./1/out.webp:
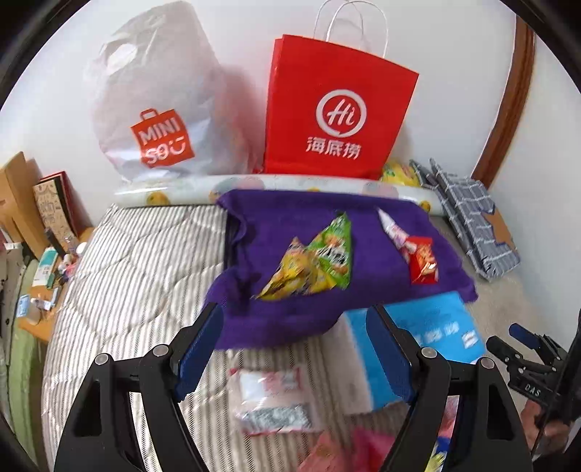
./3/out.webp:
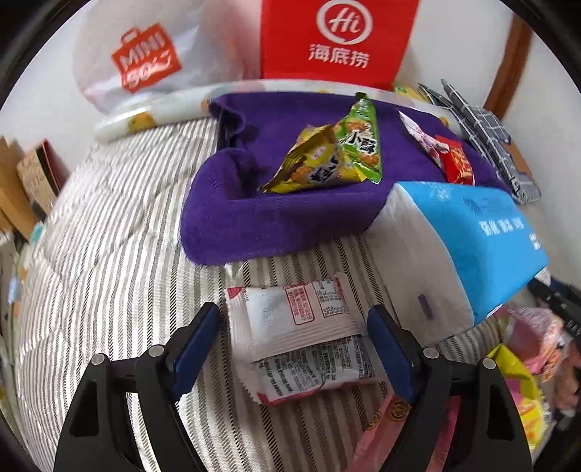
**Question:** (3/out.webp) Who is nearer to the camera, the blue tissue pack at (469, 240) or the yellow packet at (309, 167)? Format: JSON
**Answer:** {"answer": "blue tissue pack"}

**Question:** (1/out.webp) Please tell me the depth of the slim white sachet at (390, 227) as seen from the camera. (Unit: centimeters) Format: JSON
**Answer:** {"answer_cm": 31.9}

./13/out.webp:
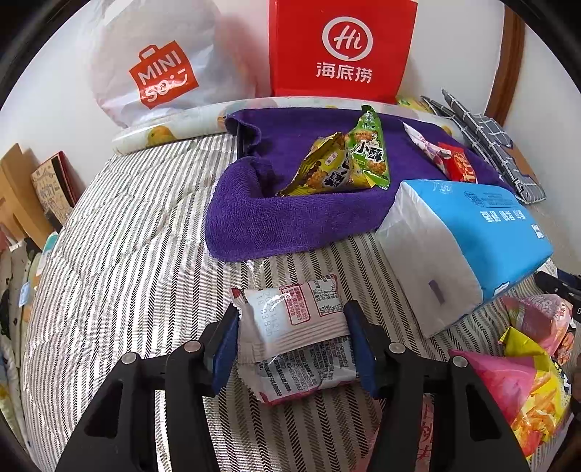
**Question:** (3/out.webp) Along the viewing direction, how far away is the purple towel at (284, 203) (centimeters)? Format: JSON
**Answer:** {"answer_cm": 11.8}

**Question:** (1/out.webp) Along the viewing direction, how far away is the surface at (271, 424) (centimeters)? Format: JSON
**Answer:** {"answer_cm": 13.5}

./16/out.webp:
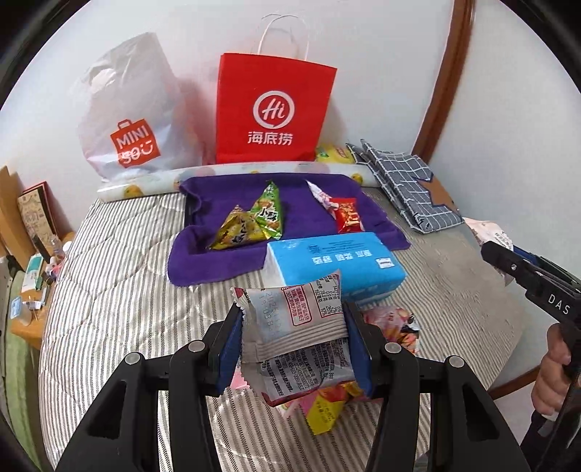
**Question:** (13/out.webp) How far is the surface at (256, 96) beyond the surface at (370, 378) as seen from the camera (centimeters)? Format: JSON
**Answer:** {"answer_cm": 28.1}

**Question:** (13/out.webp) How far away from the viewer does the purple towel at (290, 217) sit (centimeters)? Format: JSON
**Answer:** {"answer_cm": 13.3}

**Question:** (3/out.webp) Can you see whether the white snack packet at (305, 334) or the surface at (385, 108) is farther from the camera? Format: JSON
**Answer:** {"answer": "surface at (385, 108)"}

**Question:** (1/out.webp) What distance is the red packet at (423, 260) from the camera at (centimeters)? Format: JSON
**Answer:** {"answer_cm": 27.1}

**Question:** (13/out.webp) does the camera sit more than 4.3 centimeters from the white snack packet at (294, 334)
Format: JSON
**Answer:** {"answer": true}

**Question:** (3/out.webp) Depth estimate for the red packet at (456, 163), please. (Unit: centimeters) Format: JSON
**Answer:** {"answer_cm": 19.4}

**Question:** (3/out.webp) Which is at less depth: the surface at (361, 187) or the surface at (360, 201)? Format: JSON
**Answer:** {"answer": "surface at (360, 201)"}

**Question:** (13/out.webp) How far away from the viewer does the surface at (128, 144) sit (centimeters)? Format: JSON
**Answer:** {"answer_cm": 23.8}

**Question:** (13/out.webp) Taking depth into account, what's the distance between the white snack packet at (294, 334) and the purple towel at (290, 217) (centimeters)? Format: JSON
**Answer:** {"answer_cm": 6.7}

